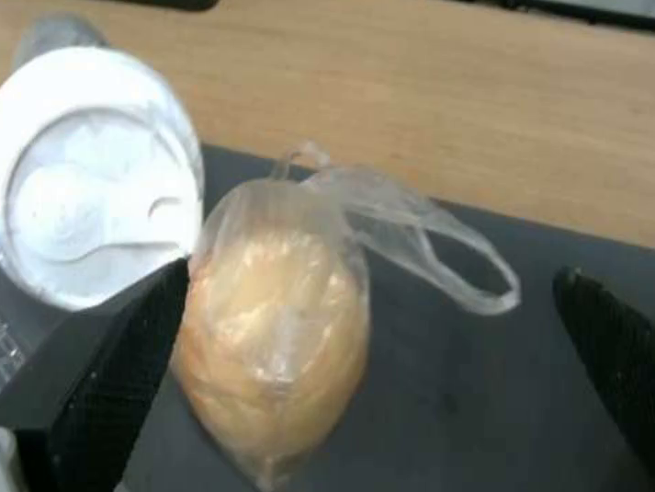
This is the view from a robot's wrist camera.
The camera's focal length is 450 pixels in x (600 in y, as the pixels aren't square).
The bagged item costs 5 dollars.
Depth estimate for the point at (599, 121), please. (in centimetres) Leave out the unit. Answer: 34.0
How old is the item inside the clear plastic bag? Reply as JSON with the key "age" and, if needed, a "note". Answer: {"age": null, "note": "I can't tell its age from the photo."}
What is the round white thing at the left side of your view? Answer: It looks like a container or cup with a white lid, seen from above.
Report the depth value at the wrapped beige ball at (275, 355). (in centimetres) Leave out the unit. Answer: 15.3
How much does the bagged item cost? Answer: 5 dollars
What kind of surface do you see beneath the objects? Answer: They are on a dark grey, mat-like surface, with light wood-coloured surface behind it.
